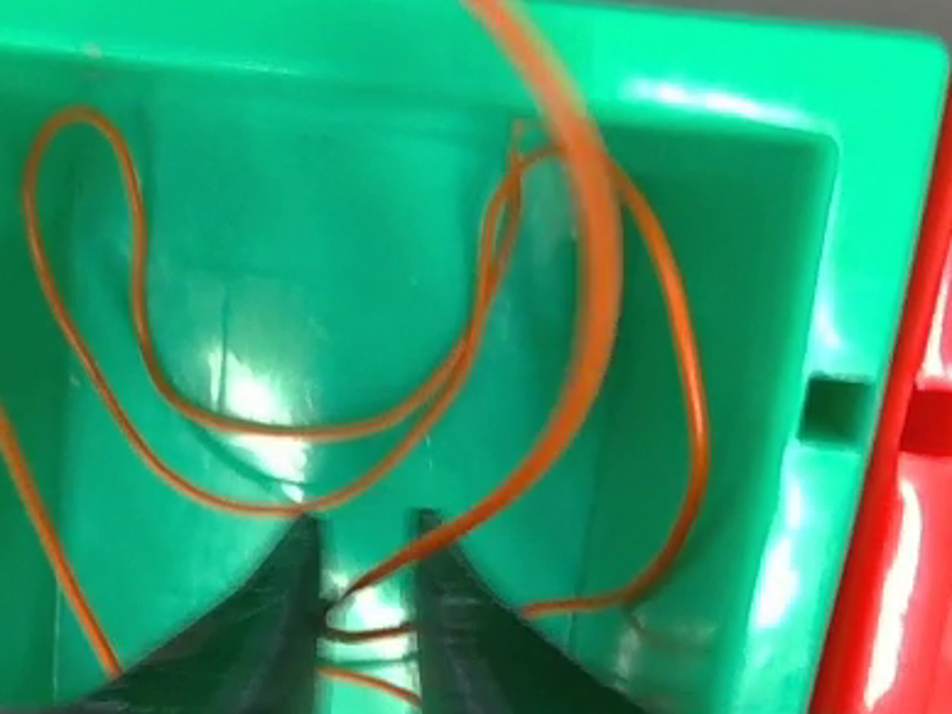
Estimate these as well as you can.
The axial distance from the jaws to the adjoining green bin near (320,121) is 6.2cm.
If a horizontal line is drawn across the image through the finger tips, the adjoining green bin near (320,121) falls above it.
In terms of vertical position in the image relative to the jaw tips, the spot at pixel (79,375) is further up.
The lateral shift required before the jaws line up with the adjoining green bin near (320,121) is 0.8cm to the left.
